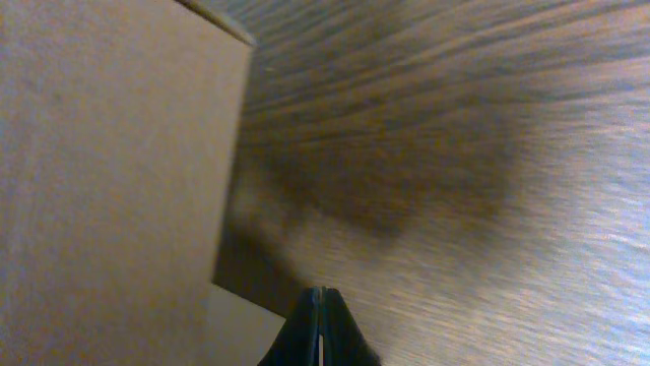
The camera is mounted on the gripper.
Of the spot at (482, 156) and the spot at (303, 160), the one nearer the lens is the spot at (482, 156).
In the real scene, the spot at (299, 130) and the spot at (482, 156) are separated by 6.4cm, point to point.
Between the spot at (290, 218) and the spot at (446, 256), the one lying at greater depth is the spot at (290, 218).
